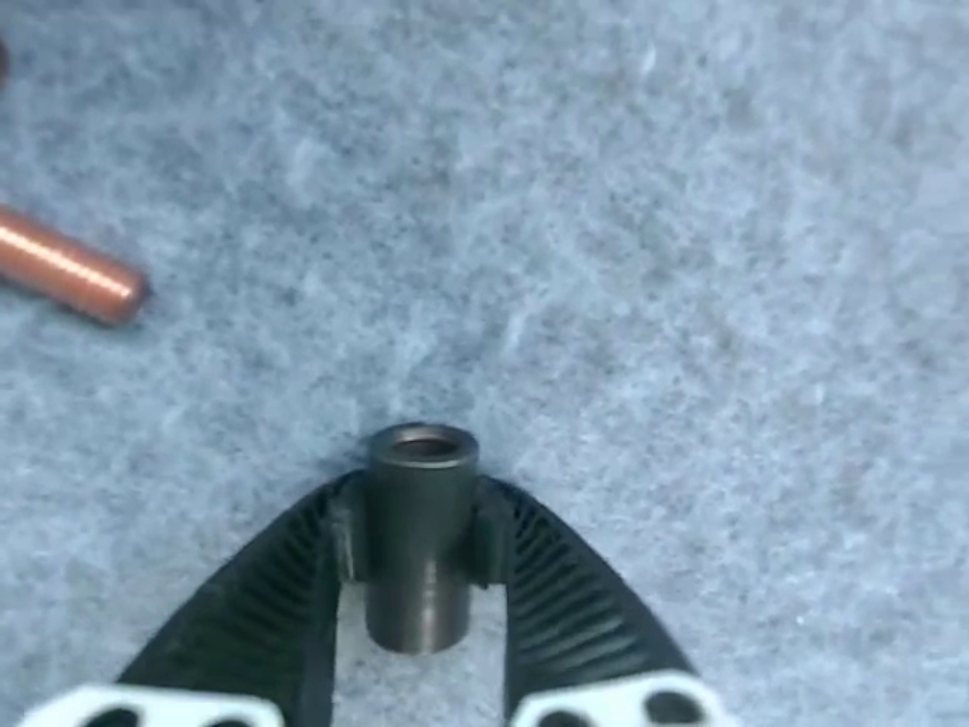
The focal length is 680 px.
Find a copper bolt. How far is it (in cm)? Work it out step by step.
Pixel: (41, 258)
Opposite edges: (51, 296), (77, 241)
Size in pixels = sqrt((77 - 51)^2 + (296 - 241)^2) = 61 px
Physical size: about 1.1 cm
Distance = focal length * physical size / size in pixels = 680 * 1.1 / 61 = 12.3 cm
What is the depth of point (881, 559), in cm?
15.7
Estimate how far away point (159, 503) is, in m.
0.142
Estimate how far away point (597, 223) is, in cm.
13.9
